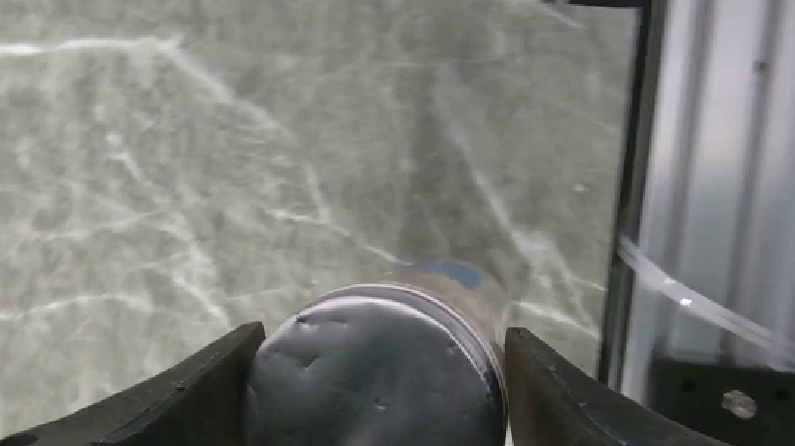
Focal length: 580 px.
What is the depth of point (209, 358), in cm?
11.7
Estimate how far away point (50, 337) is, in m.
0.285
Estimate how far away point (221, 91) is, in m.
0.272
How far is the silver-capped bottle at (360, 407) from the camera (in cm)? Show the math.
Real size ~ 5.4 cm
Opposite edges: (245, 406), (505, 409)
Size in the image = sqrt((505 - 245)**2 + (409 - 406)**2) = 260 px
Distance from the camera = focal length * real size / size in the image = 580 * 5.4 / 260 = 12.0 cm
